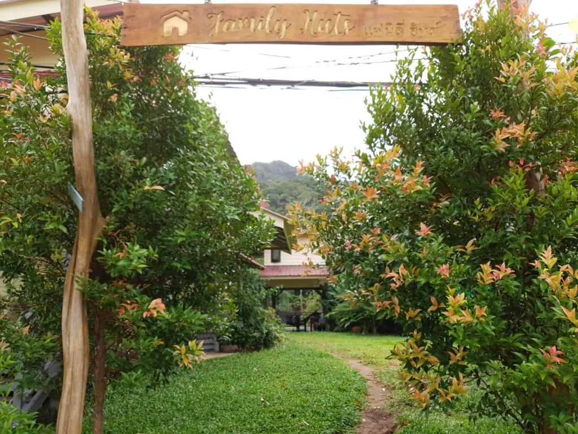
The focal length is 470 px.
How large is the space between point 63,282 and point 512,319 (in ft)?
12.9

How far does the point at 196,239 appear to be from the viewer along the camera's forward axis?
3826mm

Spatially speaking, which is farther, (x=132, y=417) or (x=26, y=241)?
(x=132, y=417)

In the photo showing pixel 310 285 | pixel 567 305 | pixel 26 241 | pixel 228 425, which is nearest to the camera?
pixel 567 305

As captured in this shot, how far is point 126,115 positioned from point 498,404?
12.2 ft

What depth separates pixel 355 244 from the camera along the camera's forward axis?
3.63 m

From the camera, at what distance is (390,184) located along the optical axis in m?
3.33

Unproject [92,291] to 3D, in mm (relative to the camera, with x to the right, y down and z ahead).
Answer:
(-1590, 600, 3771)

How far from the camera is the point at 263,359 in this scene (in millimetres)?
11922

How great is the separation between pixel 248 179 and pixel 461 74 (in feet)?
6.79

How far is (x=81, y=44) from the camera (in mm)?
3947

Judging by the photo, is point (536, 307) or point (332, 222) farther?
point (332, 222)

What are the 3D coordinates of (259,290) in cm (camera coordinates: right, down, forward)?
(-87, 218, 1395)

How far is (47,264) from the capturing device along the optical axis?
14.3ft

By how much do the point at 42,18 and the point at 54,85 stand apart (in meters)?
5.26

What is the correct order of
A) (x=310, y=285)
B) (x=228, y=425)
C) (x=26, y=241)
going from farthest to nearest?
(x=310, y=285) > (x=228, y=425) > (x=26, y=241)

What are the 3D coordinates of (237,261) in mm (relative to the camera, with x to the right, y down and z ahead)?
(-505, 444, 4617)

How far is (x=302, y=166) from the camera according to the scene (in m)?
4.16

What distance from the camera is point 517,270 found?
3439 millimetres

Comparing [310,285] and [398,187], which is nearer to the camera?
[398,187]

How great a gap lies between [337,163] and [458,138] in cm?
100

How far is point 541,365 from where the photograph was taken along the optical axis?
2.77 metres

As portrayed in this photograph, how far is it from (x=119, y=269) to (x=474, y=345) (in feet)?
8.31
